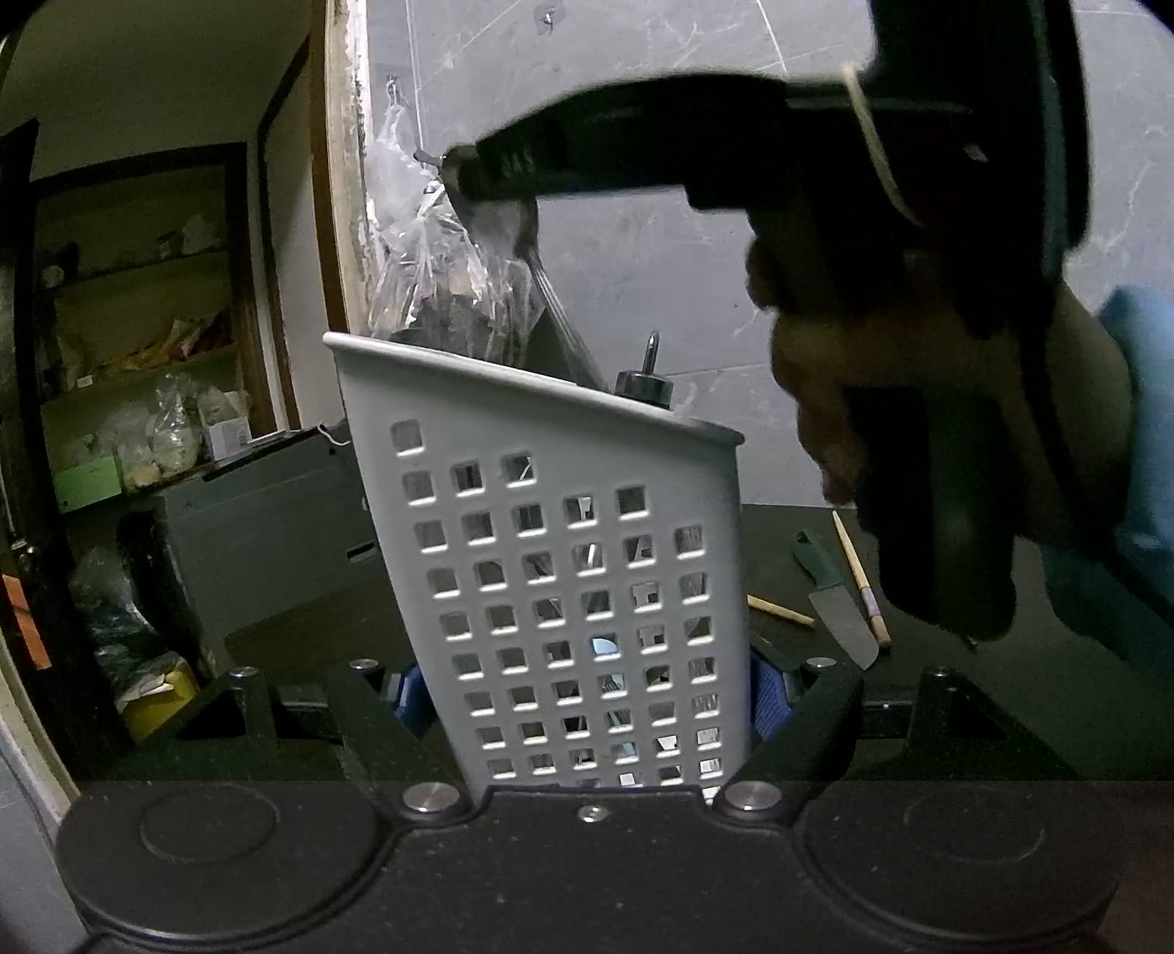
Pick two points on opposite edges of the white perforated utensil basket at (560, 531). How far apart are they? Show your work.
Actual span ≈ 6.8 cm
Edges: (386, 565), (740, 554)
Span in pixels = √((740 − 386)² + (565 − 554)²) = 354 px
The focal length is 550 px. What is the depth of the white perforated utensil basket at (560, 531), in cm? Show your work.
Depth = focal length × actual span / span in pixels = 550 × 6.8 / 354 = 10.6 cm
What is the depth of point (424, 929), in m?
0.040
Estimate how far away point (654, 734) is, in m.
0.111
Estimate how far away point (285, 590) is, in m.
1.005
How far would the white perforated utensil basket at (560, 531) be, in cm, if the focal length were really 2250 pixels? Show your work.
Depth = focal length × actual span / span in pixels = 2250 × 6.8 / 354 = 43.2 cm
